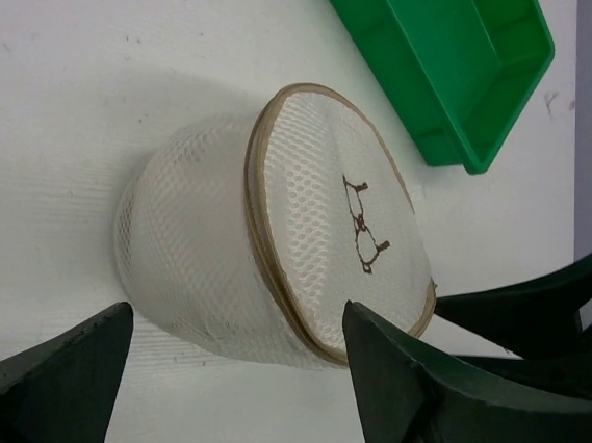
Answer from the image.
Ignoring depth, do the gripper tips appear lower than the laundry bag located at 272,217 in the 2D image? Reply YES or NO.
YES

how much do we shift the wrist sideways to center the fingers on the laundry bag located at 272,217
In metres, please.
0.011 to the right

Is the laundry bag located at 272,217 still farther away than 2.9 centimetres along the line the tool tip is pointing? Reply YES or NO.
YES

